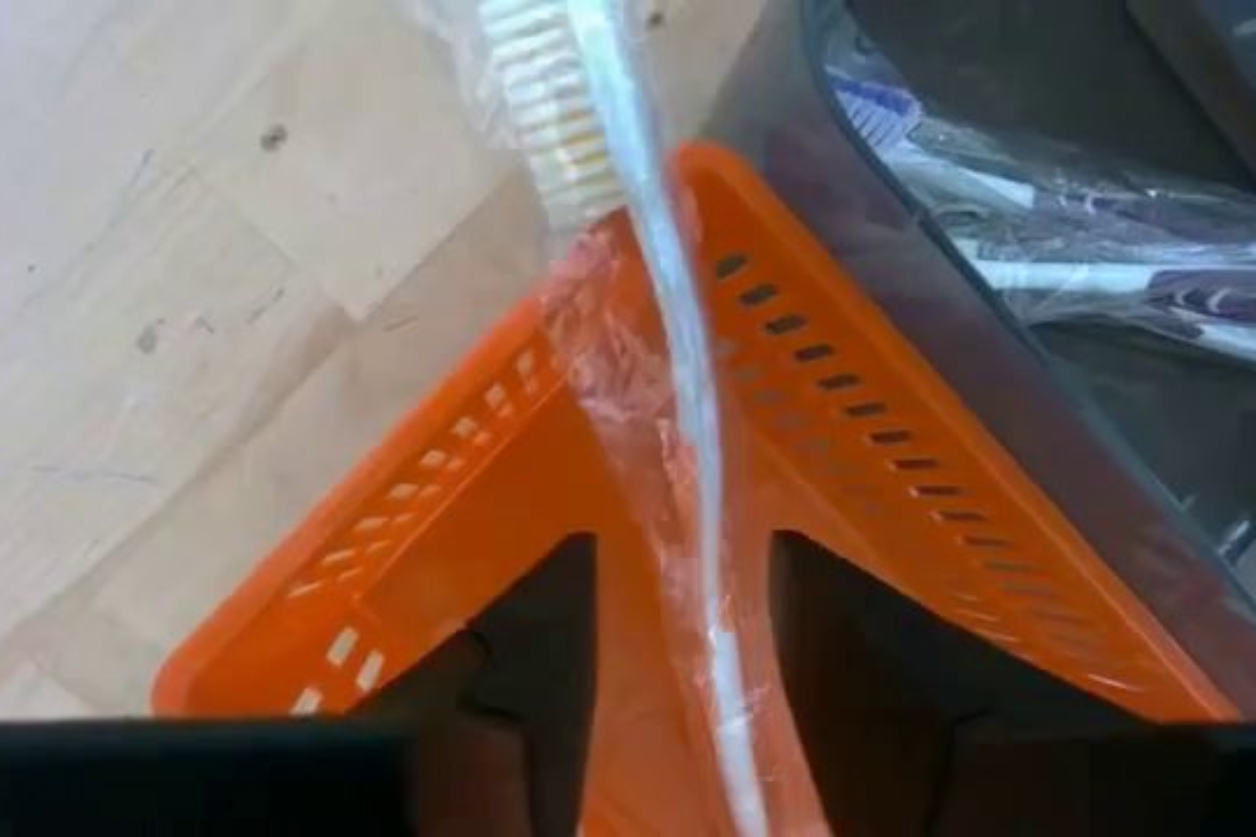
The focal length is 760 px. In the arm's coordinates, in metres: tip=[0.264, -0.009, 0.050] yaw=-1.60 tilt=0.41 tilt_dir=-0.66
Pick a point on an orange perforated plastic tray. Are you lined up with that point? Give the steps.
Orange perforated plastic tray: at (861, 466)
Going straight down, the gripper lands at: (679, 556)
Gap right in the picture ~ 0.046 m
Gap up in the picture ~ 0.011 m
Picture right, in the arm's axes = (cos(yaw), sin(yaw)) = (cos(-1.60), sin(-1.60)) = (-0.029, -1.000)
Picture up, in the arm's axes = (-sin(yaw), cos(yaw)) = (1.000, -0.029)
Move = gap right * picture right + gap up * picture up = 0.046 * (-0.029, -1.000) + 0.011 * (1.000, -0.029) = (0.010, -0.046) m
Goal = tip + move = (0.264, -0.009) + (0.010, -0.046) = (0.274, -0.055) m
Distance to move = sqrt(0.010**2 + (-0.046)**2) = 0.047 m
Lined up (within 0.02 m)? 0.047 >= 0.02, so no
